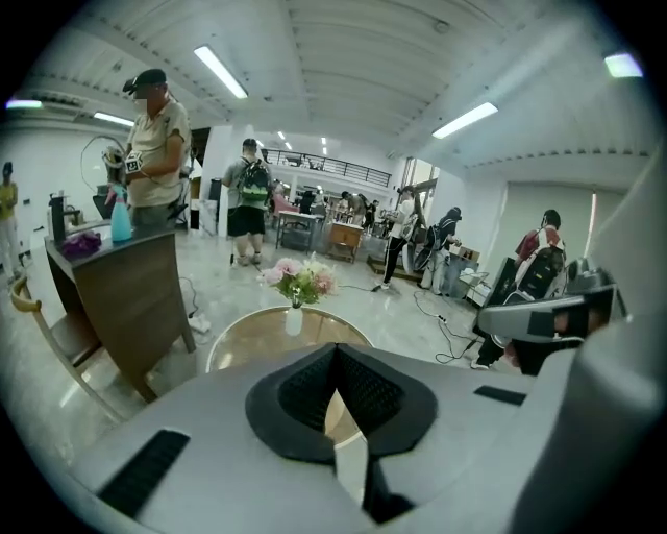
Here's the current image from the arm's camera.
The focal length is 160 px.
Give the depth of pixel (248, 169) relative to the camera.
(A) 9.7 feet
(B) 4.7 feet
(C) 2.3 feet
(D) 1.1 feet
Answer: (B) 4.7 feet
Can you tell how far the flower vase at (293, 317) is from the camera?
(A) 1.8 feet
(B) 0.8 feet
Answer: (A) 1.8 feet
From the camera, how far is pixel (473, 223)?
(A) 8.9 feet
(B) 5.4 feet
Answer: (A) 8.9 feet
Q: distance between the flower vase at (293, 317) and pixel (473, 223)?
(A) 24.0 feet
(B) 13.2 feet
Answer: (B) 13.2 feet
